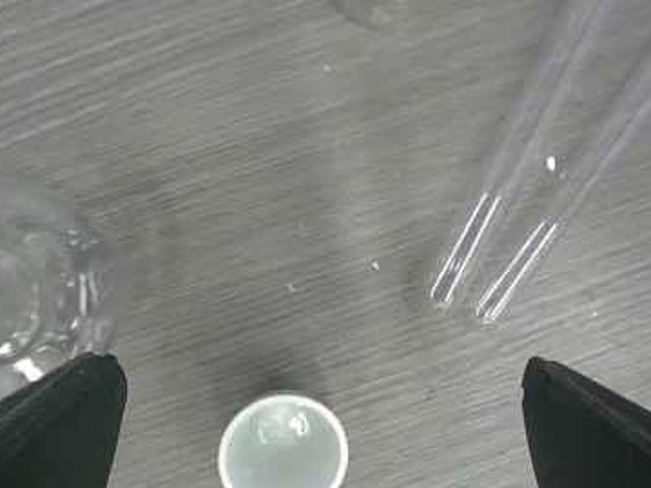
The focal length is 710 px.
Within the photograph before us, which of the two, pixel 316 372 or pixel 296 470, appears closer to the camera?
pixel 296 470

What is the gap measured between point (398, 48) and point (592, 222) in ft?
0.340

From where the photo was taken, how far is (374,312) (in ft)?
0.928

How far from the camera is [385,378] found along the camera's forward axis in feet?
0.932

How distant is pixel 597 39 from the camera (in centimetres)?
28.2

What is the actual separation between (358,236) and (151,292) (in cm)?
8.4

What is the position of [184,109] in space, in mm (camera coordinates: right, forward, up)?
(-54, 277, 51)

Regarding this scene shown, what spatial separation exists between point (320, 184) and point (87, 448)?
17.0 cm

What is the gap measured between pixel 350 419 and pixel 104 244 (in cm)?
12.0

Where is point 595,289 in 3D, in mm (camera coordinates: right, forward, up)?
(110, 286, -19)

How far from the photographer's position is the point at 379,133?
0.919ft

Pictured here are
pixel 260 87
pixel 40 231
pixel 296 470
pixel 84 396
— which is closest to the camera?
pixel 84 396

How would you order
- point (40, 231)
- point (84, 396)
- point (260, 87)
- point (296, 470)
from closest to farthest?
point (84, 396) → point (40, 231) → point (296, 470) → point (260, 87)

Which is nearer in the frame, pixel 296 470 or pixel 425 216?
pixel 296 470

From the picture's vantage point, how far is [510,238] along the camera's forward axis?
0.284m

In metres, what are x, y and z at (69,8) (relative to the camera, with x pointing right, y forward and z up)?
(-0.096, 0.273, 0.088)

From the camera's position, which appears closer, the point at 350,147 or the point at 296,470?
the point at 296,470

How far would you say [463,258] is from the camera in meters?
0.283

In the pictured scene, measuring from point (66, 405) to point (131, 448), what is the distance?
17.6cm

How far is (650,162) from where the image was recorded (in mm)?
285

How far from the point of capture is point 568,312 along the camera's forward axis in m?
0.286

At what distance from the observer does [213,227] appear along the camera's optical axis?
27.9 cm

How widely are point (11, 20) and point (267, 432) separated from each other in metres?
0.181
